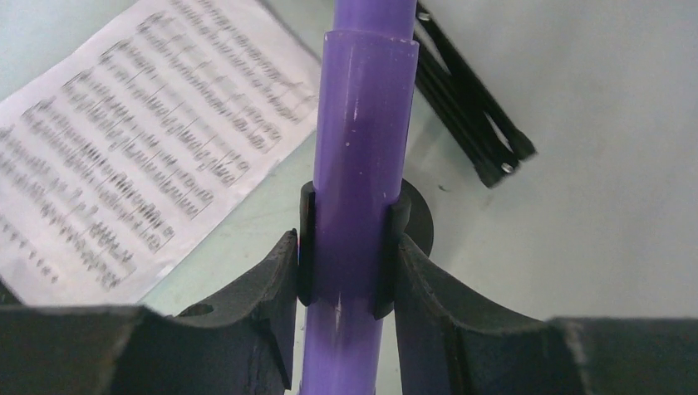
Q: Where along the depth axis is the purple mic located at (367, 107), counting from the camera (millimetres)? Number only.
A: 111
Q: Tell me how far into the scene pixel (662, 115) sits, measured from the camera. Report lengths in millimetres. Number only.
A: 386
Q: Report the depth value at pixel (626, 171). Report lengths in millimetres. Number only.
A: 368
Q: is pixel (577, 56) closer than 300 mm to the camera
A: nope
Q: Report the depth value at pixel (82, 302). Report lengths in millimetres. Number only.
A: 292
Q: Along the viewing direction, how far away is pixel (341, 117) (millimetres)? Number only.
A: 113
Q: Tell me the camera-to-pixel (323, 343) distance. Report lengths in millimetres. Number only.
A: 137
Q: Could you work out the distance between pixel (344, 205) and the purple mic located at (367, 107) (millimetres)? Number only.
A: 33
